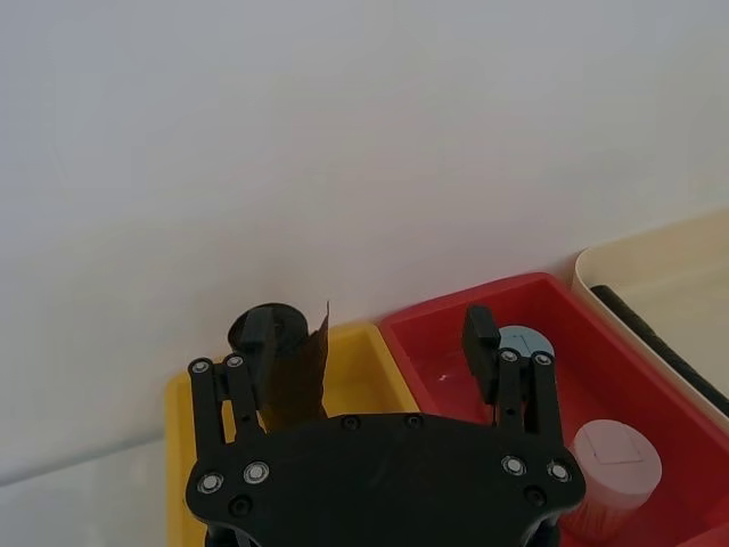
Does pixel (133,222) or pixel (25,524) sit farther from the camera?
pixel (25,524)

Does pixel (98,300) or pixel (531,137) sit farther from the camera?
pixel (531,137)

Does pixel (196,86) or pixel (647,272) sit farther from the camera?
pixel (647,272)

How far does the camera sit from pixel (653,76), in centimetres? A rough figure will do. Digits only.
38

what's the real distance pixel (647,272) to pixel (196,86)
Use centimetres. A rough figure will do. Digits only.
51

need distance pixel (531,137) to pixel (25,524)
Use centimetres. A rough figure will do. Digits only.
52

